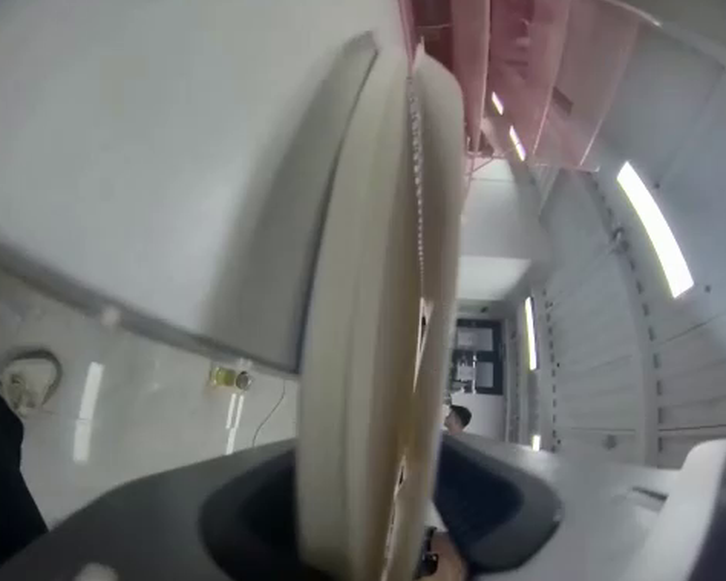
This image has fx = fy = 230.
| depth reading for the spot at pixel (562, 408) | 2.35 metres |
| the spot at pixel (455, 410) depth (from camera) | 1.99 metres |
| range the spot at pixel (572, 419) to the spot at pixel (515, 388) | 2.03 metres |
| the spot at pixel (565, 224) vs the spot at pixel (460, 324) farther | the spot at pixel (460, 324) |
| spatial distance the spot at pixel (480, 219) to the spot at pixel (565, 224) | 1.35 metres |
